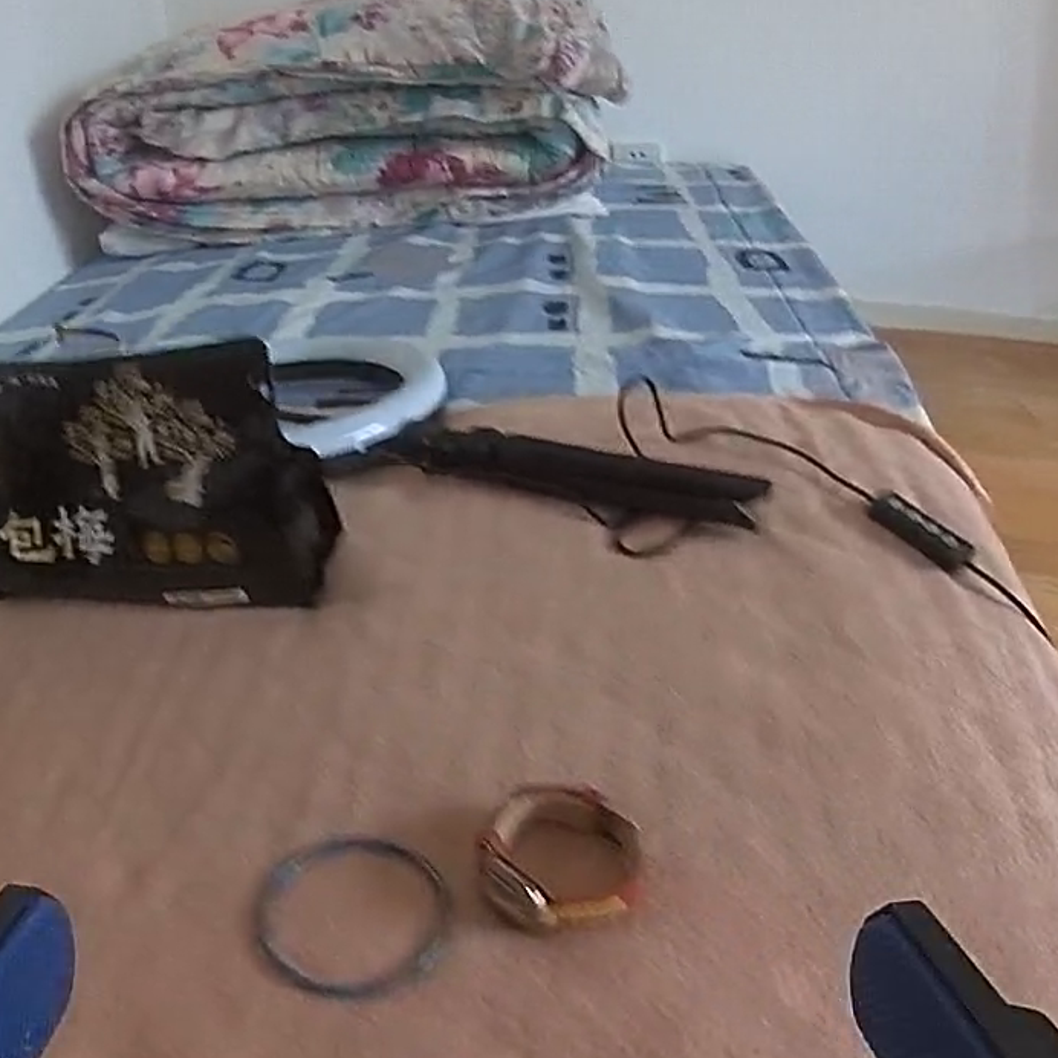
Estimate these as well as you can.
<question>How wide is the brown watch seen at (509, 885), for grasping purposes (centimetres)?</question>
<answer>6.0 cm</answer>
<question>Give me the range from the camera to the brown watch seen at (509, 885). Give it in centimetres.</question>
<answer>32.0 cm</answer>
